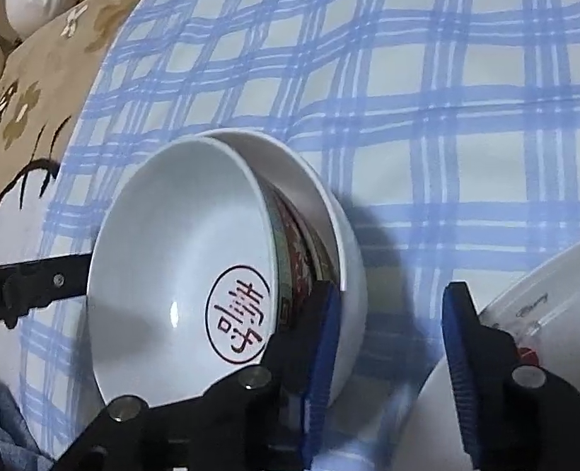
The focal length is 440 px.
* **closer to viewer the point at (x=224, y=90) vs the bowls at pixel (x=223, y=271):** The bowls at pixel (x=223, y=271).
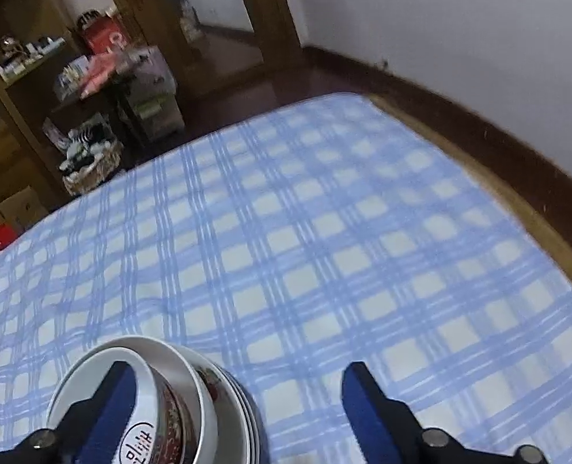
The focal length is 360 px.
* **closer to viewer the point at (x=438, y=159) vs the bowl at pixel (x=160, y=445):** The bowl at pixel (x=160, y=445).
